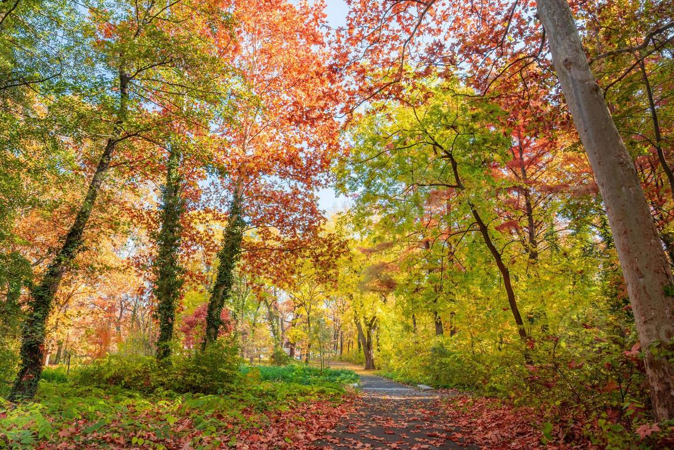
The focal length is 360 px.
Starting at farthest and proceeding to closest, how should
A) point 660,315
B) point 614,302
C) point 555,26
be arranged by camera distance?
point 614,302 → point 555,26 → point 660,315

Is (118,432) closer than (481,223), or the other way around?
(118,432)

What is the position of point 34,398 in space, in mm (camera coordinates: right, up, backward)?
(-6805, -3884, -7482)

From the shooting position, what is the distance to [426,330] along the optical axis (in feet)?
68.5

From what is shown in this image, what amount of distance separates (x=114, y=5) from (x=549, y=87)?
11.2m

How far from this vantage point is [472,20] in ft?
28.7

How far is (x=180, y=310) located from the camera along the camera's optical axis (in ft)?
38.5

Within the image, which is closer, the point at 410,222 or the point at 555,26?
the point at 555,26

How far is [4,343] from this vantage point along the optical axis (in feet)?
21.3

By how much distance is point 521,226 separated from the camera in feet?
41.3

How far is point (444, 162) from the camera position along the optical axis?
9.65 m

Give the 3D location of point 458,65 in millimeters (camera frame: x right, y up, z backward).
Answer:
(2647, 3591, -8158)

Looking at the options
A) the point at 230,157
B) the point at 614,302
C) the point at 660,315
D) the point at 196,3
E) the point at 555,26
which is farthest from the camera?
the point at 230,157

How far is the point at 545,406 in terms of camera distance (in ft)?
20.2

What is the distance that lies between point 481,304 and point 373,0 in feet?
28.8

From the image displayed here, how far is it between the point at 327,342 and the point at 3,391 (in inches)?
1619

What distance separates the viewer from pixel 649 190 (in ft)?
30.4

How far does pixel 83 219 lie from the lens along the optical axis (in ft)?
29.4

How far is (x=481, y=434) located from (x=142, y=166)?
1096 cm

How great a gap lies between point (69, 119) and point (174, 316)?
6.81 m

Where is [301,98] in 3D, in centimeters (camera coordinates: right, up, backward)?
(-149, 499, -1375)

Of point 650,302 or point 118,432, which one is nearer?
point 650,302

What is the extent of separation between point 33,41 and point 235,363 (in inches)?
364
